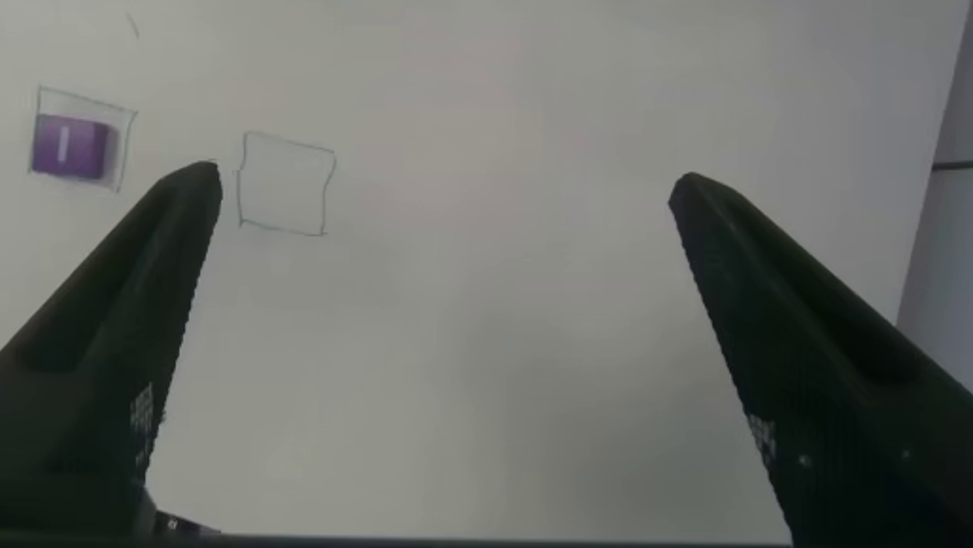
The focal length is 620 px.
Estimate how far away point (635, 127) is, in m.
0.340
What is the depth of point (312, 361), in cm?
33.6
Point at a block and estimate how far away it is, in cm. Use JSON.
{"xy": [68, 138], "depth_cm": 30.9}
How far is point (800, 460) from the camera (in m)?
0.086
